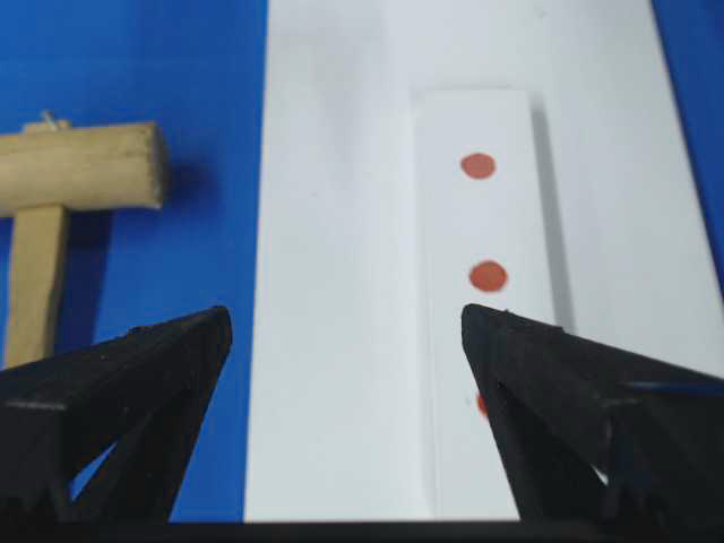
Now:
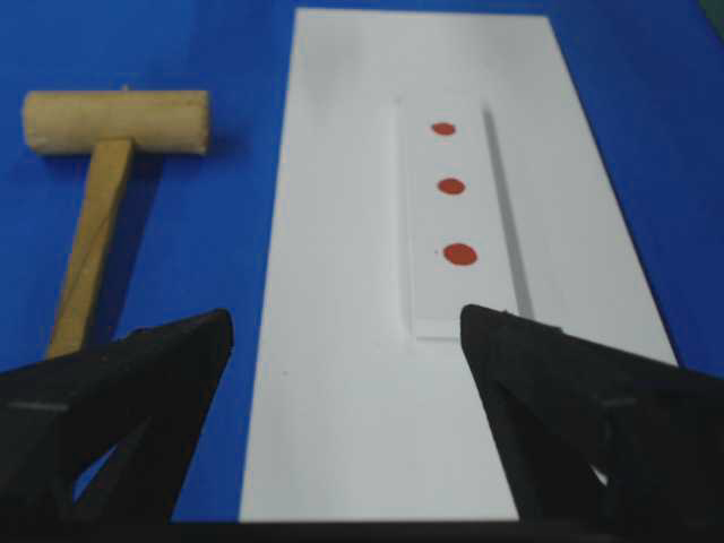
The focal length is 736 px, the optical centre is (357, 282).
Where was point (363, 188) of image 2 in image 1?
[370, 257]
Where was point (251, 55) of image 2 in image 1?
[215, 19]
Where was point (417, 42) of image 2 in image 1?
out of view
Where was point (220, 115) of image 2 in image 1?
[178, 134]
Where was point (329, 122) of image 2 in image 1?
[323, 139]
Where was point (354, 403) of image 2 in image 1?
out of view
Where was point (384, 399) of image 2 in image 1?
out of view
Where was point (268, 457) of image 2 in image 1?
out of view
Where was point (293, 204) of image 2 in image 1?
[279, 291]
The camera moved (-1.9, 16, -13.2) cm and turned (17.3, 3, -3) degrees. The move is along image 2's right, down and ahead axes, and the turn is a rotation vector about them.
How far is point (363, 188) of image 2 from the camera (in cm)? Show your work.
Match in image 1: (370, 257)
Lens distortion: small
Without the rotation = (370, 257) rotated by (-17.3, -3, 3) degrees = (326, 484)
Shift in y = 484 − 188 = 296 px
Pixels from centre = 484 − 282 = 202 px
Depth = (focal length × move down − pixels from centre × move ahead) / shift = (736 × 16 − 202 × (-13.2)) / 296 = (11776 − (-2666.4)) / 296 = 14442.4 / 296 = 48.8 cm
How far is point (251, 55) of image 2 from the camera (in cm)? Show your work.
Match in image 1: (215, 19)
Lens distortion: small
Without the rotation = (215, 19) rotated by (-17.3, -3, 3) degrees = (192, 243)
Shift in y = 243 − 55 = 188 px
Pixels from centre = 243 − 282 = -39 px
Depth = (focal length × move down − pixels from centre × move ahead) / shift = (736 × 16 − (-39) × (-13.2)) / 188 = (11776 − 514.8) / 188 = 11261.2 / 188 = 59.9 cm
